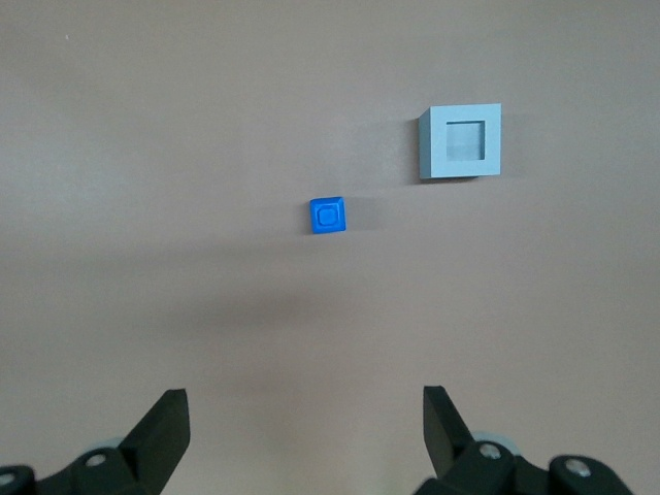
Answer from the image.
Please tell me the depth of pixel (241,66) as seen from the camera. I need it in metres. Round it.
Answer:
Approximately 0.58 m.
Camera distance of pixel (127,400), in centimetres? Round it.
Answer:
Approximately 66 cm.
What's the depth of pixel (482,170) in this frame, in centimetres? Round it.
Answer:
Approximately 52 cm.
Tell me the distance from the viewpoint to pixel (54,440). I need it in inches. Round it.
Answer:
Approximately 26 in.
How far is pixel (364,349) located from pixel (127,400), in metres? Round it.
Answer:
Approximately 0.40 m.
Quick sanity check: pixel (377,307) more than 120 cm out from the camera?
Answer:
No.
